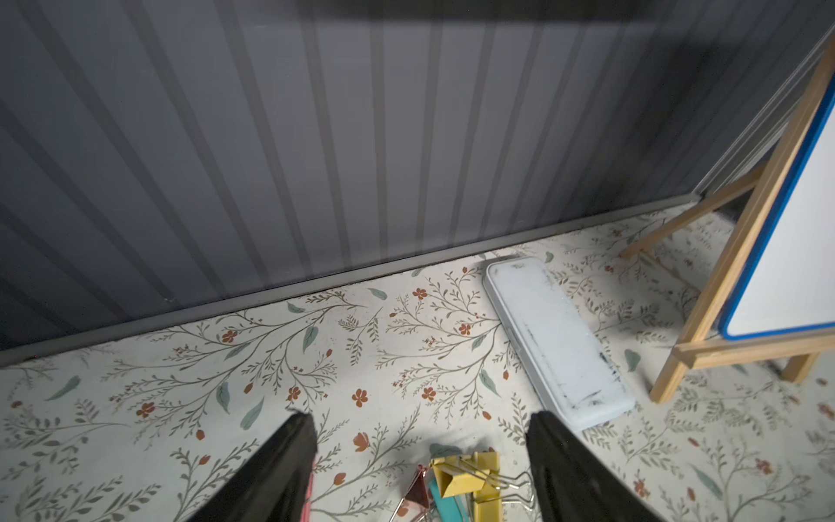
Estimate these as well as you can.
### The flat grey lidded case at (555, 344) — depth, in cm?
Somewhere near 33 cm.

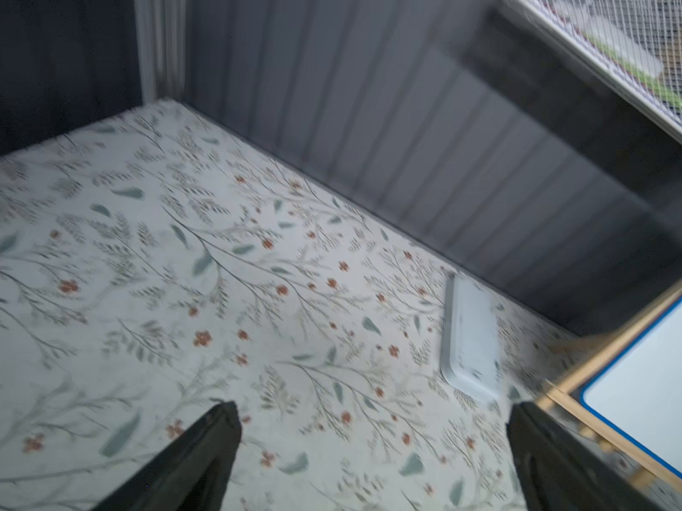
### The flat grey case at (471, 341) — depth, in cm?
Somewhere near 44 cm.

